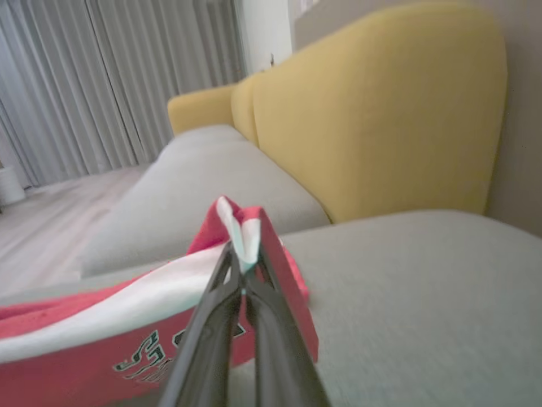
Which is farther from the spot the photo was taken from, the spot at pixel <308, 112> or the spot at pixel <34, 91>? Between the spot at pixel <308, 112> and the spot at pixel <34, 91>, the more distant from the lens is the spot at pixel <34, 91>.
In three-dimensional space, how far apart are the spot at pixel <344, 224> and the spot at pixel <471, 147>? Measured in 3D, the distance from the spot at pixel <344, 224> to the spot at pixel <471, 147> is 0.302 meters.
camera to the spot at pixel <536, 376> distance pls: The scene depth at the spot at pixel <536, 376> is 0.192 meters.
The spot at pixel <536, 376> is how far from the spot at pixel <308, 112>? The distance of the spot at pixel <308, 112> from the spot at pixel <536, 376> is about 0.623 meters.
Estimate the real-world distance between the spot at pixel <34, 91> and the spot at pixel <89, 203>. The Euclidean distance from the spot at pixel <34, 91> to the spot at pixel <89, 203> measures 1.930 meters.
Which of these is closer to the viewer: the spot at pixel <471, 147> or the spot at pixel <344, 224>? The nearer to the camera, of the spot at pixel <471, 147> and the spot at pixel <344, 224>, is the spot at pixel <344, 224>.
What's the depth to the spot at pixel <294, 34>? The spot at pixel <294, 34> is at a depth of 1.640 meters.
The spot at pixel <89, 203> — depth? The spot at pixel <89, 203> lies at roughly 2.139 meters from the camera.
